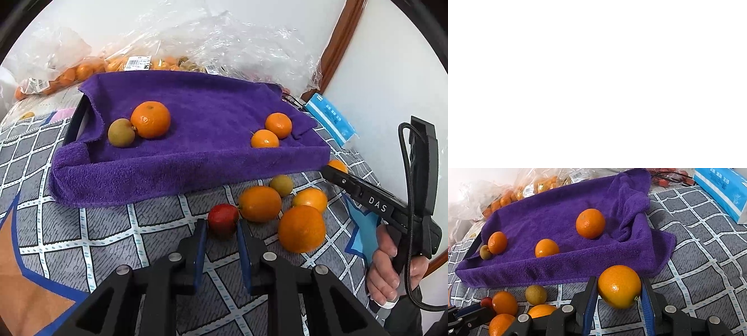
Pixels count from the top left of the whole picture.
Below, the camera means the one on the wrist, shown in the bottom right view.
Question: would the large orange near (x=619, y=289) be more than 0.7 inches across
Write 1 for yes and 0 for no.
Answer: 1

Question: Is the large orange near (x=619, y=289) nearer to the camera than the blue tissue pack near (x=730, y=195), or the other way round?
Answer: the large orange

Question: camera to the purple towel near (x=558, y=214) distance pls
Round it. Don't use digits.
Answer: ten inches

